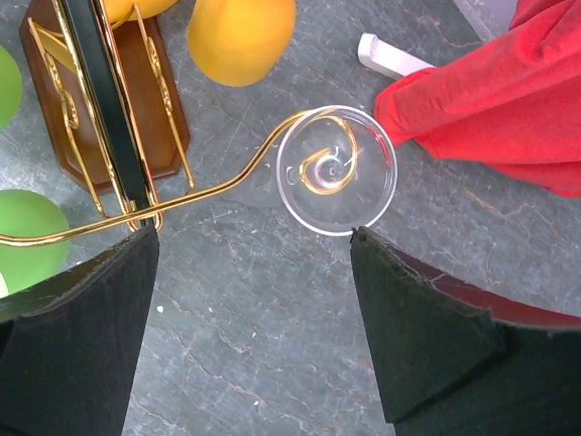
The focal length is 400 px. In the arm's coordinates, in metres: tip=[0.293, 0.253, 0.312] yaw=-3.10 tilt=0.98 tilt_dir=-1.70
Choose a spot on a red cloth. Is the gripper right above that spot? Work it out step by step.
Red cloth: pixel (494, 130)
Where the gripper would land: (188, 229)
Gap right in the picture: about 0.302 m
Gap up in the picture: about 0.104 m
Picture right, in the arm's axes = (cos(yaw), sin(yaw)) = (cos(-3.10), sin(-3.10)) = (-0.999, -0.042)
Picture up, in the arm's axes = (-sin(yaw), cos(yaw)) = (0.042, -0.999)
Move = gap right * picture right + gap up * picture up = 0.302 * (-0.999, -0.042) + 0.104 * (0.042, -0.999) = (-0.297, -0.117) m
Target = tip + move = (0.293, 0.253) + (-0.297, -0.117) = (-0.004, 0.136) m
Length of the move = sqrt((-0.297)^2 + (-0.117)^2) = 0.319 m
Lined up (within 0.02 m)? 0.319 >= 0.02, so no
